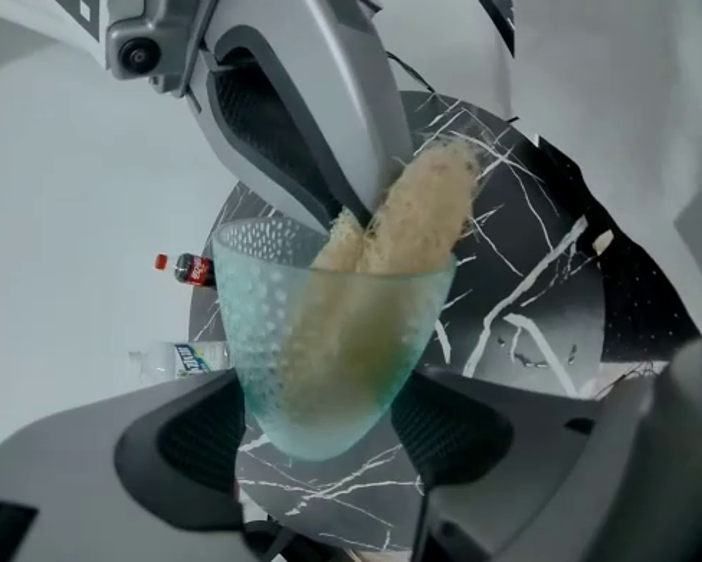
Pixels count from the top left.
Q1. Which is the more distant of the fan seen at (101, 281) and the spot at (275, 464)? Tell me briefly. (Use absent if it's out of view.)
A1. absent

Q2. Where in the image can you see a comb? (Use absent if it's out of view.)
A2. absent

